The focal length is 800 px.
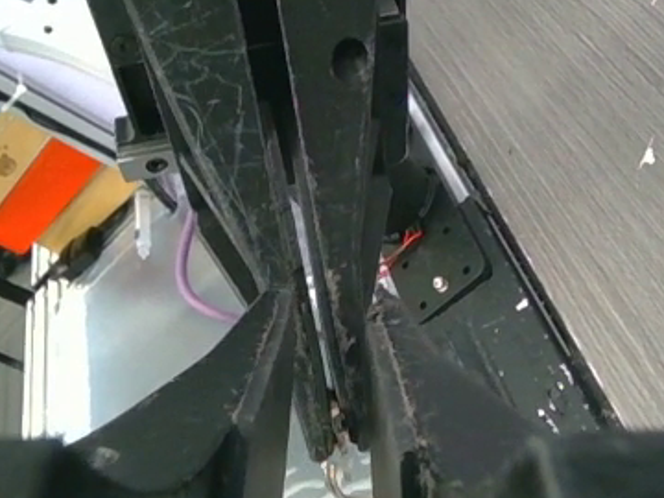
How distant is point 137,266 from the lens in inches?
34.91

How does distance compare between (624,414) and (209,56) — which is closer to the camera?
(209,56)

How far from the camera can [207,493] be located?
0.061 metres

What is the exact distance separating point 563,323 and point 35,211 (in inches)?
25.88

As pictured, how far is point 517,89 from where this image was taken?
1.935 feet

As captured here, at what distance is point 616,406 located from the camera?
441 mm

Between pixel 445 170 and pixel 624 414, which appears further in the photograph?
pixel 445 170

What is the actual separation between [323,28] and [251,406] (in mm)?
83

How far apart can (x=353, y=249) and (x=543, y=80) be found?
0.457 metres

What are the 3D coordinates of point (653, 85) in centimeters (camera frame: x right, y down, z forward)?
(20.6, -10.5, 50.3)

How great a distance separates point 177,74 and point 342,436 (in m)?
0.079

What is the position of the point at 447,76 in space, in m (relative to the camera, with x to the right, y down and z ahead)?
(0.095, -0.142, 0.650)

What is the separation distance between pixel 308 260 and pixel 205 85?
0.040 meters

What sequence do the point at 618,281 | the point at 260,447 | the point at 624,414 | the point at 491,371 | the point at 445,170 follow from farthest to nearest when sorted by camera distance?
the point at 445,170 > the point at 491,371 > the point at 618,281 > the point at 624,414 > the point at 260,447

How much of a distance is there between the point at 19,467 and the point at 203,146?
0.124 meters

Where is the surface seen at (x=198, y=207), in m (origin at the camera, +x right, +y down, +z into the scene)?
(-0.034, -0.011, 0.206)

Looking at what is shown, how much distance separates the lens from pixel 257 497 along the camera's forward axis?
0.090 m

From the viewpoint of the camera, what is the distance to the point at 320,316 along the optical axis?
0.161m

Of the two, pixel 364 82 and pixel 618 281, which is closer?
pixel 364 82

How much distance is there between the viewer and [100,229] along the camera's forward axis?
97.9cm

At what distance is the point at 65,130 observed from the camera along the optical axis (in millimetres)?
836

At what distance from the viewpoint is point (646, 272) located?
0.460m

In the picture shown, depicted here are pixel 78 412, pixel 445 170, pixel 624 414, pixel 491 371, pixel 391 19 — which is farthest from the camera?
pixel 78 412
